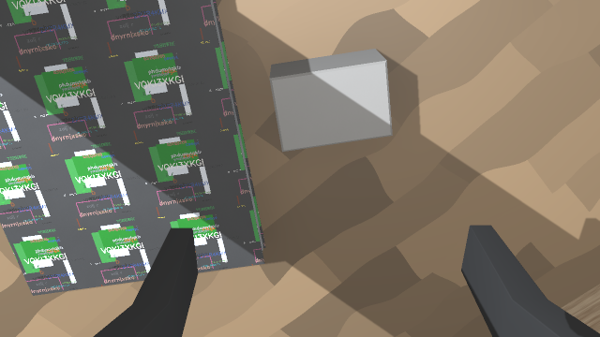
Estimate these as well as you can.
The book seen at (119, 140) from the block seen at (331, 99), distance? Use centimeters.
The segment joining the book seen at (119, 140) and the block seen at (331, 99) has a length of 12.4 cm.
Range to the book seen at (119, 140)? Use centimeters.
Looking through the camera, the book seen at (119, 140) is about 28.4 cm away.
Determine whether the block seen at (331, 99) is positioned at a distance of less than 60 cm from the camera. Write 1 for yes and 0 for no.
1
